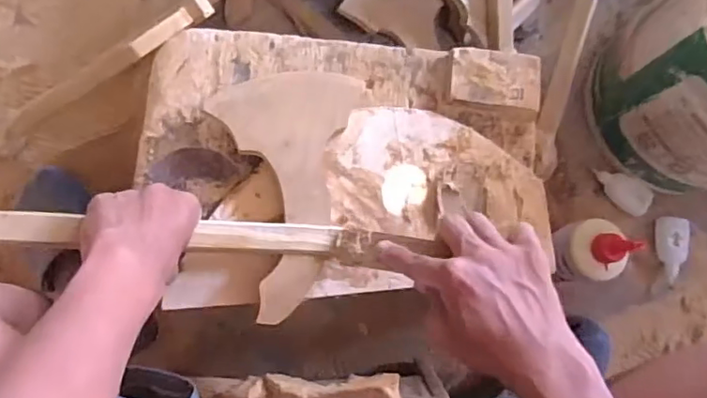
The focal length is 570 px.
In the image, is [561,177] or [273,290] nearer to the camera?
[273,290]

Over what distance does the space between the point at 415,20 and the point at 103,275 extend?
53.8 cm

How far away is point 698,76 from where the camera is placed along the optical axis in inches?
23.05

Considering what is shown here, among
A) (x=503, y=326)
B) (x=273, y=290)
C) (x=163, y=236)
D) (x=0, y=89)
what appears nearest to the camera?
(x=503, y=326)

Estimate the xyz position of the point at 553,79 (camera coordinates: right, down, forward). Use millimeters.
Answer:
(266, -159, 762)

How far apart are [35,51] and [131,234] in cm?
54.0

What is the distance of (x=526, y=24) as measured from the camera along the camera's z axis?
32.55 inches

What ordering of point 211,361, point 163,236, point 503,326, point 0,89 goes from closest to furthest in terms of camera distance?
1. point 503,326
2. point 163,236
3. point 211,361
4. point 0,89

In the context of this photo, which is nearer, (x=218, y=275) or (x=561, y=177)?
(x=218, y=275)

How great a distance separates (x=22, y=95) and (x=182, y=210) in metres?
0.488

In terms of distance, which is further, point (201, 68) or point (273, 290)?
point (201, 68)

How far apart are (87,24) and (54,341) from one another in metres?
0.658

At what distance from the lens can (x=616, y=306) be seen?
2.608 ft

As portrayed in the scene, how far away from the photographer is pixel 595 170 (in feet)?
2.614

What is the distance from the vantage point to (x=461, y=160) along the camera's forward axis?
0.575m

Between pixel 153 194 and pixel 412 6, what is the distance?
0.442 meters

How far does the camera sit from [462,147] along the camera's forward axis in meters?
0.578

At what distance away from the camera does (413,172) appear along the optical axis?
56.9cm

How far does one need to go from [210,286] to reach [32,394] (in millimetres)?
248

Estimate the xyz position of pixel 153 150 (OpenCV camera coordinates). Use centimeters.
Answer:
(-19.1, -4.6, 54.8)

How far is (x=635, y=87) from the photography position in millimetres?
692

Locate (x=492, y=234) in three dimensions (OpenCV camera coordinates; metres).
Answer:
(0.109, 0.027, 0.448)

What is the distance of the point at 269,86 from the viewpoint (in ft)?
1.787
